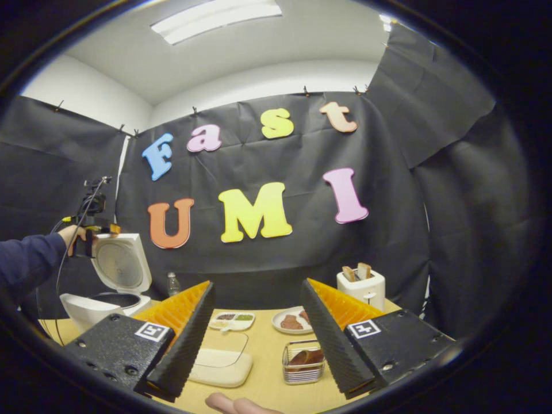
Quick check: how far is the spot at pixel [294, 278] from the spot at pixel [349, 93]?
[1] 295.1 centimetres
[2] 139.7 centimetres

[2]

Need the farther of the spot at pixel [200, 231] and the spot at pixel [349, 93] from the camera.
[1] the spot at pixel [349, 93]
[2] the spot at pixel [200, 231]

[1]

Compared with the spot at pixel [294, 278], is the spot at pixel [144, 102] closer to the camera?
[1] Yes
[2] No

[2]

